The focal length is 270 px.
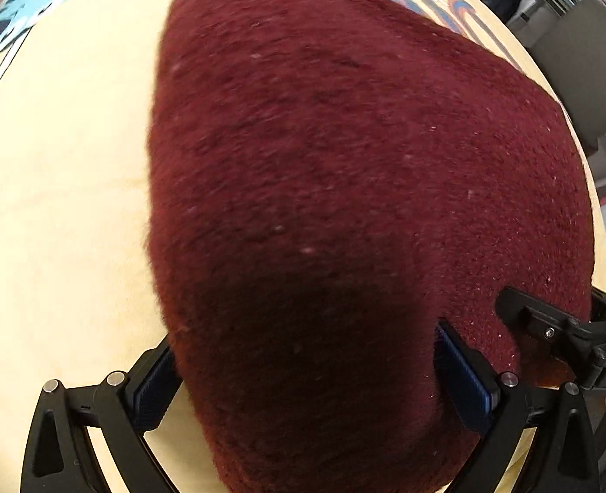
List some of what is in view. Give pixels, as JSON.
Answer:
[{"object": "yellow cloth", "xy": [45, 210]}, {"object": "dark red fleece garment", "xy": [329, 144]}, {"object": "grey chair", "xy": [592, 57]}]

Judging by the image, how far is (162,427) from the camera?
89 millimetres

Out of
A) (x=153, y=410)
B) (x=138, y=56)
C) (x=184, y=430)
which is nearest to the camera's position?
(x=153, y=410)

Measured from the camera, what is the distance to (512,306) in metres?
0.114

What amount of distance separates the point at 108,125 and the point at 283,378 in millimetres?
148

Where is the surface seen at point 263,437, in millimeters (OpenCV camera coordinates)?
(-13, 58, 67)

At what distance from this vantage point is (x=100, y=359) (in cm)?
9.1

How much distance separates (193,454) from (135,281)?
0.083 metres

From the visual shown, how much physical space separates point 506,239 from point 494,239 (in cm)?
1.3

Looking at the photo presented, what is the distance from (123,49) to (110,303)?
0.518 ft

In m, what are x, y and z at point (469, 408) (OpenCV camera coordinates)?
(0.053, 0.053, 0.063)

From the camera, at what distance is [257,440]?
0.067 meters

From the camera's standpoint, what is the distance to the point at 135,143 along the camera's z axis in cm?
10.9

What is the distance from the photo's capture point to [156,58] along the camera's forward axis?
0.374 feet

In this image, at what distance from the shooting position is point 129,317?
9.7 cm

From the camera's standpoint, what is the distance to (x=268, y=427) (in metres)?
0.068

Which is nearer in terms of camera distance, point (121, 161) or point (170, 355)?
point (170, 355)

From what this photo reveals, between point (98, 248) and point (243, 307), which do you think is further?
point (98, 248)
